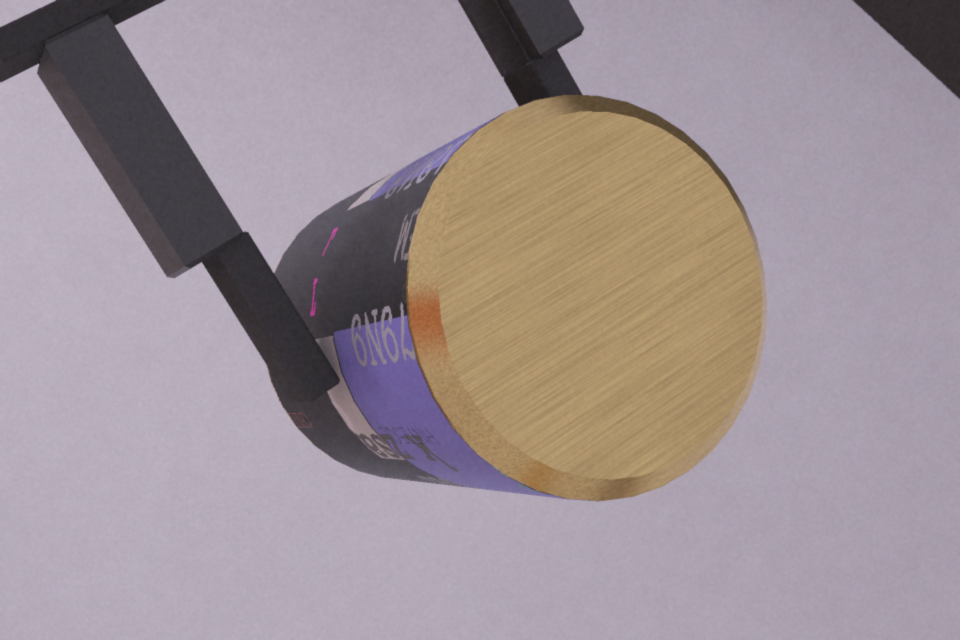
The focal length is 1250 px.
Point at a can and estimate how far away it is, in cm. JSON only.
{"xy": [534, 307], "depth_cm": 21.8}
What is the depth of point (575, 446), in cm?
21.9
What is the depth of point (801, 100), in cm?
68.3
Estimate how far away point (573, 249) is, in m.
0.222
